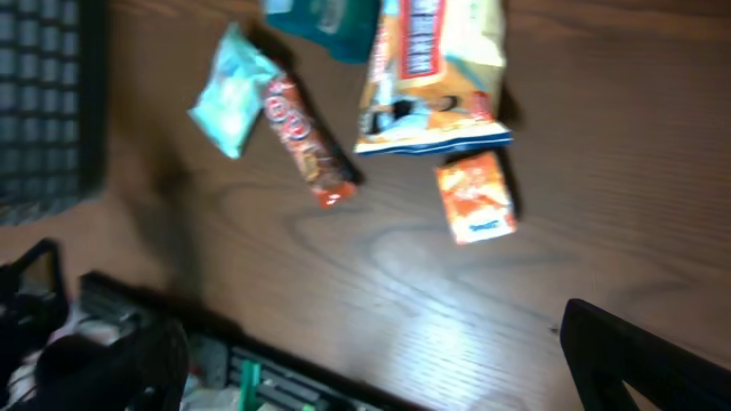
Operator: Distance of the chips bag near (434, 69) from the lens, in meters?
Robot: It's roughly 0.321 meters from the lens.
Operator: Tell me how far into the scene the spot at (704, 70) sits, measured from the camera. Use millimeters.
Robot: 273 millimeters or so.
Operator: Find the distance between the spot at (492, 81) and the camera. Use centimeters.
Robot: The camera is 31.1 centimeters from the spot at (492, 81).
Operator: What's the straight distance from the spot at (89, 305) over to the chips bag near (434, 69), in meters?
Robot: I'd say 0.601 meters.
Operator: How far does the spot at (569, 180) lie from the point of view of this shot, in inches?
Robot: Looks like 12.4 inches.
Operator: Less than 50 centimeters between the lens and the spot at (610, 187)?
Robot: yes
